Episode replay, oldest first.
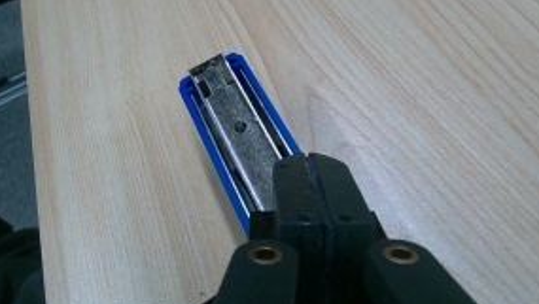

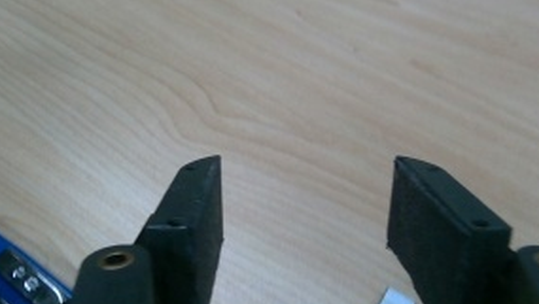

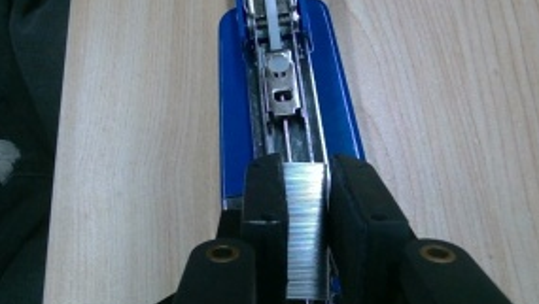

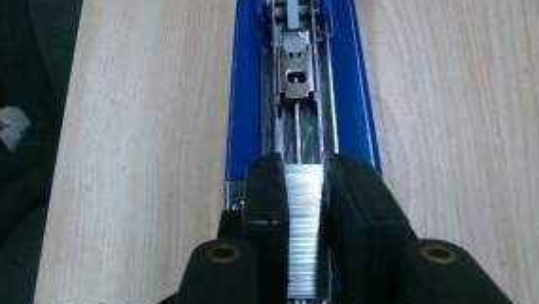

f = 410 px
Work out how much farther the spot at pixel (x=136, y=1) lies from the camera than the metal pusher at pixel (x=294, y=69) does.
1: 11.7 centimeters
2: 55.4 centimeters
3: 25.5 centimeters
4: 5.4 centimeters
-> 4
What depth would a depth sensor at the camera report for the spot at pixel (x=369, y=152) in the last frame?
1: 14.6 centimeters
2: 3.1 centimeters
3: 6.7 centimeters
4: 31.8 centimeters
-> 1
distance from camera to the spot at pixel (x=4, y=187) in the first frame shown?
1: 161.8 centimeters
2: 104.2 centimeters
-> 2
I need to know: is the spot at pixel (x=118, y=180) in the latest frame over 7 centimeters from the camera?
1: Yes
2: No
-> 1
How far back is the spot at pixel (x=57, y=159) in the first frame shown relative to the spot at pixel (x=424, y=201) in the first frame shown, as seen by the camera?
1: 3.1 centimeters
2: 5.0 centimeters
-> 2
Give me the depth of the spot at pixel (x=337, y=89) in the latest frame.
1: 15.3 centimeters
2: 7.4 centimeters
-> 1
